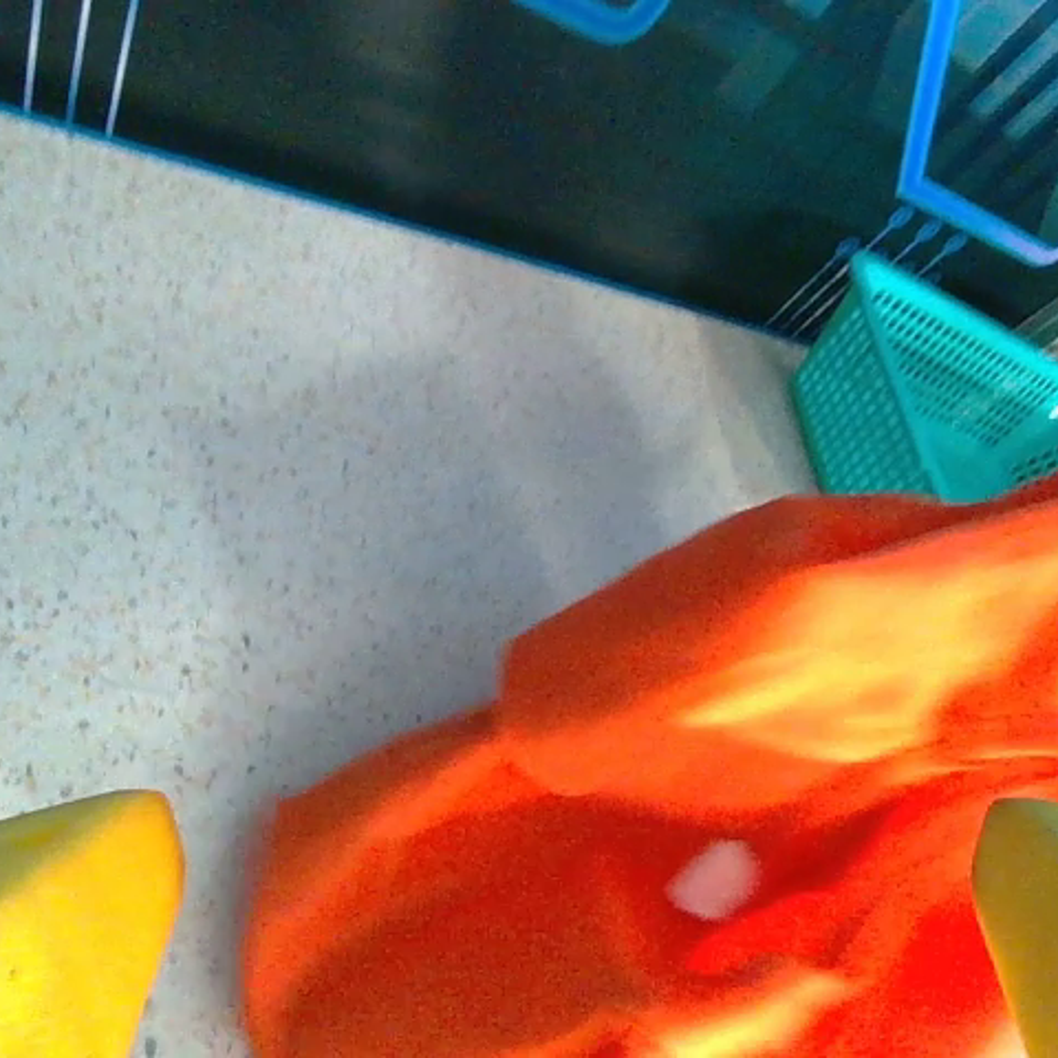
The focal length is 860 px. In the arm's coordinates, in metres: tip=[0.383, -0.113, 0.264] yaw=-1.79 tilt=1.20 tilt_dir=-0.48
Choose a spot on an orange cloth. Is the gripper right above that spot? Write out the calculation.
Orange cloth: at (818, 684)
Going straight down, the gripper lands at: (128, 1042)
Gap right in the image: about 0.120 m
Gap up in the image: about 0.078 m
Image right, in the arm's axes = (cos(yaw), sin(yaw)) = (cos(-1.79), sin(-1.79)) = (-0.217, -0.976)
Image up, in the arm's axes = (-sin(yaw), cos(yaw)) = (0.976, -0.217)
Move = gap right * image right + gap up * image up = 0.120 * (-0.217, -0.976) + 0.078 * (0.976, -0.217) = (0.050, -0.134) m
New position = tip + move = (0.383, -0.113) + (0.050, -0.134) = (0.433, -0.247) m
Length of the move = sqrt(0.050^2 + (-0.134)^2) = 0.143 m
Lined up (within 0.02 m)? 0.143 >= 0.02, so no
